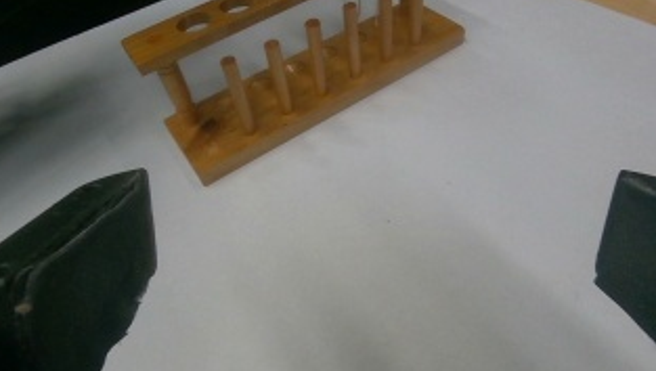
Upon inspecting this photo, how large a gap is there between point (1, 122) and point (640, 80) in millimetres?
505

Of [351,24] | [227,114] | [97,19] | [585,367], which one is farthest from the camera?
[97,19]

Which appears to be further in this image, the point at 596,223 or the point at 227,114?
the point at 227,114

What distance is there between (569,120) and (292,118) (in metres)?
0.19

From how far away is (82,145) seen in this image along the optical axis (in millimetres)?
348

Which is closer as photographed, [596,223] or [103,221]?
[103,221]

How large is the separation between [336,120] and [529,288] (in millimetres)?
171

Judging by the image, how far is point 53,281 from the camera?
0.06 meters

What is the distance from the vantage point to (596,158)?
0.28 metres

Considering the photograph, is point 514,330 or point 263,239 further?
point 263,239

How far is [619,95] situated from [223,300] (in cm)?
29.9

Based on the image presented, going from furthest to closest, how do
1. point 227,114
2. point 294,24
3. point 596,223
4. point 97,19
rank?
point 97,19
point 294,24
point 227,114
point 596,223

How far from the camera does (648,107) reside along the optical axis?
30.5 cm

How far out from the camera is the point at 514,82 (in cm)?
33.7

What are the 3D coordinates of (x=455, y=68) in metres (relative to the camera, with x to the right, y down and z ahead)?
(0.101, -0.093, 0.356)

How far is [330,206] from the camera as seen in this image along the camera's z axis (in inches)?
11.24

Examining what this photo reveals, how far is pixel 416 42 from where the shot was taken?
1.159 feet

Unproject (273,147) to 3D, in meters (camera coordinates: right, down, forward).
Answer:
(-0.038, -0.027, 0.321)

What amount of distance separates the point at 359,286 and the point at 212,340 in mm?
82

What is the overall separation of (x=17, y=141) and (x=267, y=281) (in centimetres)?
25.4

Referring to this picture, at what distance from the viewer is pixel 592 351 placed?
0.21 m

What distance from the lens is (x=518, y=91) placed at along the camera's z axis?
1.085 ft

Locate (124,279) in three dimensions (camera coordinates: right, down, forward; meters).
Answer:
(-0.034, 0.016, 0.077)
